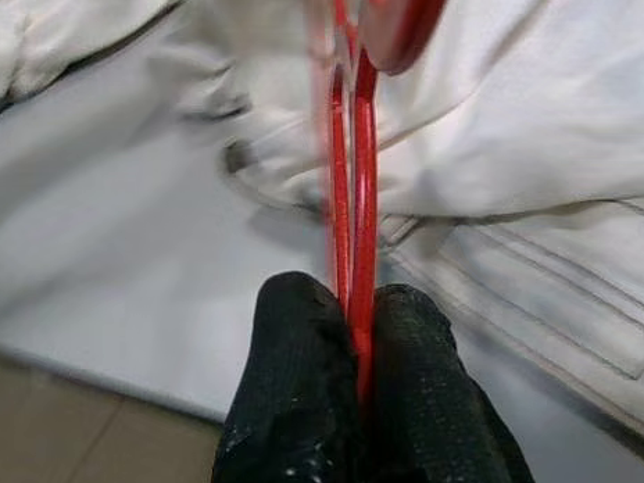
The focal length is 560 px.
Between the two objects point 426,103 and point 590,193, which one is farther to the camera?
point 426,103

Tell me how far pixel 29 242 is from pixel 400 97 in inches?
9.48

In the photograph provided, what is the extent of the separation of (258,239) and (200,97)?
145 mm

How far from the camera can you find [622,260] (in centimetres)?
18.8

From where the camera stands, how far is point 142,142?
0.383 meters

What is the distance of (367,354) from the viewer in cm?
7.9

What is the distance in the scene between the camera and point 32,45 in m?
0.510

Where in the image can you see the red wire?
(354, 149)

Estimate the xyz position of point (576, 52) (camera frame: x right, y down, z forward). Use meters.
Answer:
(0.094, -0.070, 0.214)

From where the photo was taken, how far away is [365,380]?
7.5 centimetres

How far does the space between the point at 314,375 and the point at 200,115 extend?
346mm

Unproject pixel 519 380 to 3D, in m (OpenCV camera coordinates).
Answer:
(0.064, 0.045, 0.183)

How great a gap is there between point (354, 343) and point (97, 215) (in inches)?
11.47

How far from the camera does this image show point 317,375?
0.211 feet

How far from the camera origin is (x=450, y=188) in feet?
0.674

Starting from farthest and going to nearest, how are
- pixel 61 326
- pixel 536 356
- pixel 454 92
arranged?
1. pixel 61 326
2. pixel 454 92
3. pixel 536 356

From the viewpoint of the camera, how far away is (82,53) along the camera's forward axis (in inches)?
20.84

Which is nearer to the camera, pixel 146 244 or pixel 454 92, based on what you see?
pixel 454 92
